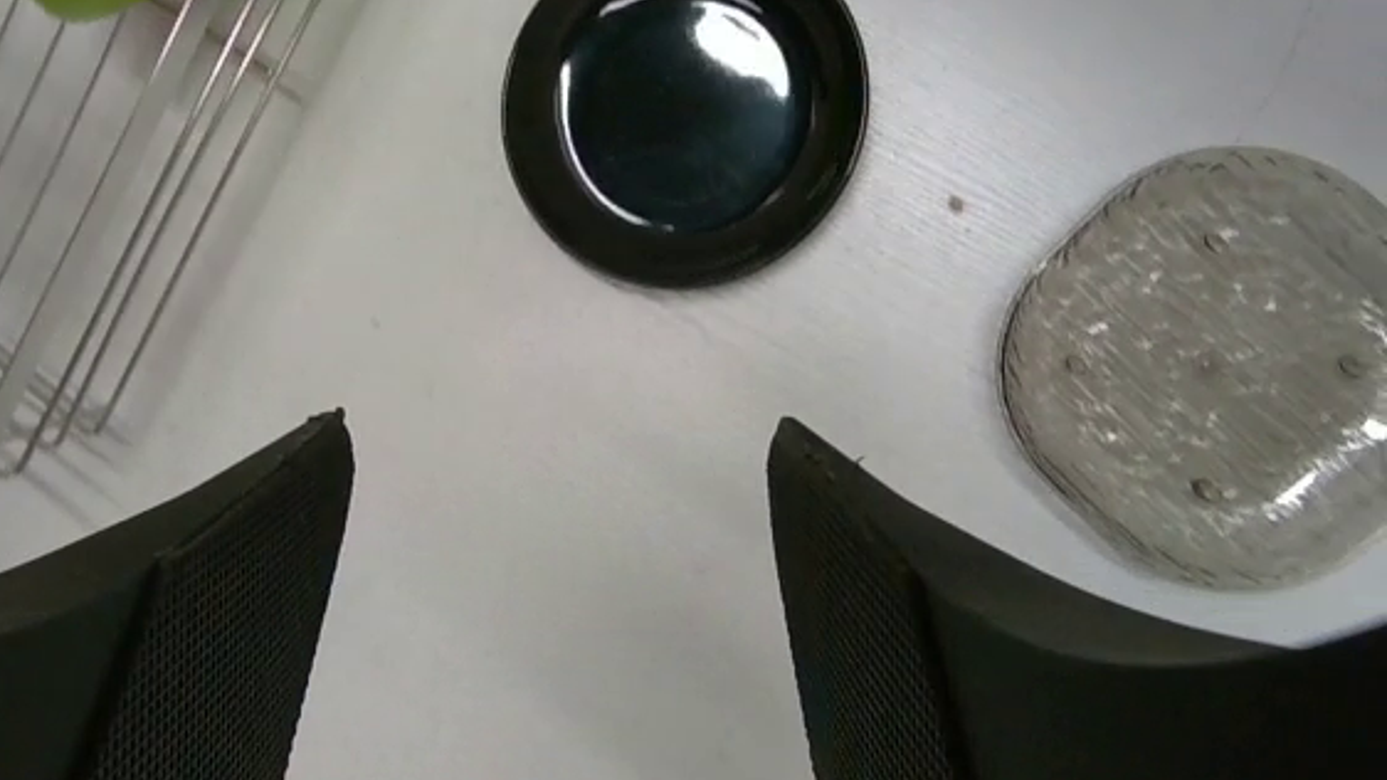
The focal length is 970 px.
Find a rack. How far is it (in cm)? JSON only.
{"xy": [23, 176], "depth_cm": 50.0}
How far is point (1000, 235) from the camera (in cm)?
37.6
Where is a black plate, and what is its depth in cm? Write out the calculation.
Position in the image: (687, 72)
Opposite edges: (504, 104), (867, 104)
Size in the image = 867 - 504 = 363 px
True size ≈ 15.0 cm
Depth = focal length · true size / size in the image = 970 · 15.0 / 363 = 40.1 cm
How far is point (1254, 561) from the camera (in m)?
0.34
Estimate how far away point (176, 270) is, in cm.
47.6
